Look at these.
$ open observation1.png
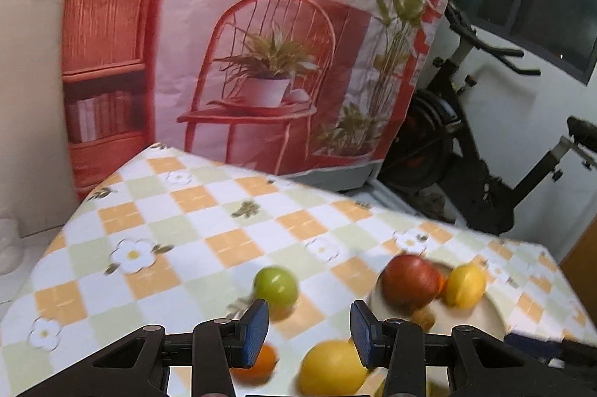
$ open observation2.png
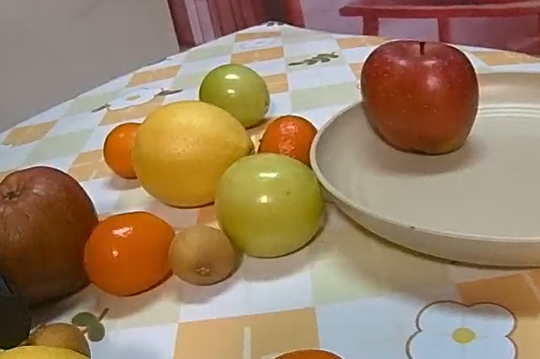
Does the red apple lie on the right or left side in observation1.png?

Right

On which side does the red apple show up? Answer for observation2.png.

Right

